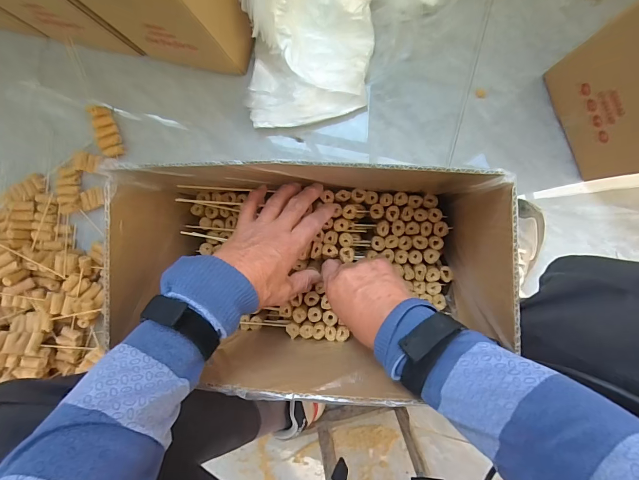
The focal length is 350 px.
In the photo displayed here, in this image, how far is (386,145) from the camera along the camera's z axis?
0.641 metres

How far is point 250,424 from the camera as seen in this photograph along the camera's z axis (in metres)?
0.495

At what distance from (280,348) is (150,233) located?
0.671 ft

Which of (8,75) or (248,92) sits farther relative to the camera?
(8,75)

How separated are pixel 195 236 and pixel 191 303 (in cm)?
21.3

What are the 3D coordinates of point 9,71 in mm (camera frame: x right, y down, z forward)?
(-622, -337, 708)

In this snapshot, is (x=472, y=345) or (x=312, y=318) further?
(x=312, y=318)

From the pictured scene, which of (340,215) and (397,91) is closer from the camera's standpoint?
(340,215)

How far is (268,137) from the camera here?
2.084ft

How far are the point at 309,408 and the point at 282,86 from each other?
0.550m

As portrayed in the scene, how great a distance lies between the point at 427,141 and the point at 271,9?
334 mm

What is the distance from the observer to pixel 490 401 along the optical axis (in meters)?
0.239

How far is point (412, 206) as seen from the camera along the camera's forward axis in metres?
0.463

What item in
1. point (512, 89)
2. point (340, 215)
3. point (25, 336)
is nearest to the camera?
point (340, 215)

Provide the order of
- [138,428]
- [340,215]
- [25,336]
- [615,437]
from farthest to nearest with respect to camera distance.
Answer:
[25,336], [340,215], [138,428], [615,437]

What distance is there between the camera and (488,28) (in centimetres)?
59.1

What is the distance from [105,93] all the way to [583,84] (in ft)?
2.715

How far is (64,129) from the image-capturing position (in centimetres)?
70.5

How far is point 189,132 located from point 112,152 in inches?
6.44

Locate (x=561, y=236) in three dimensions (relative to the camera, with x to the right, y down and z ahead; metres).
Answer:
(0.409, -0.005, 0.596)

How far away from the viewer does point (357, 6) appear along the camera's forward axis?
56.3cm

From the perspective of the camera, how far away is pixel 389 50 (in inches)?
23.31

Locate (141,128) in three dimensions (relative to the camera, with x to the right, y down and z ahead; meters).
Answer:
(-0.325, -0.205, 0.645)
